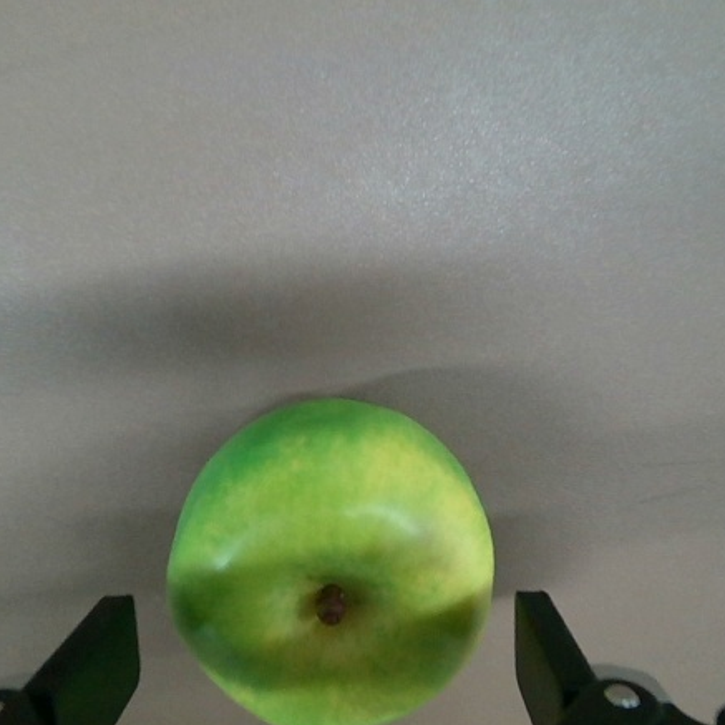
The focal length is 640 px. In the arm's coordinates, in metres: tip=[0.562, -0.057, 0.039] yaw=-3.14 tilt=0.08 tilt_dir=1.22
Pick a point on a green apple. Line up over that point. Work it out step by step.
Green apple: at (329, 578)
Going straight down, the gripper lands at: (327, 606)
Offset right in the image ≈ 0.003 m
Offset up in the image ≈ 0.016 m
Image right, in the arm's axes = (cos(yaw), sin(yaw)) = (cos(-3.14), sin(-3.14)) = (-1.000, -0.002)
Image up, in the arm's axes = (-sin(yaw), cos(yaw)) = (0.002, -1.000)
Move = offset right * image right + offset up * image up = 0.003 * (-1.000, -0.002) + 0.016 * (0.002, -1.000) = (-0.003, -0.016) m
New position = tip + move = (0.562, -0.057) + (-0.003, -0.016) = (0.559, -0.073) m
Distance to move = sqrt((-0.003)^2 + (-0.016)^2) = 0.016 m
Lined up before the move (within 0.02 m)? 0.016 < 0.02, so yes
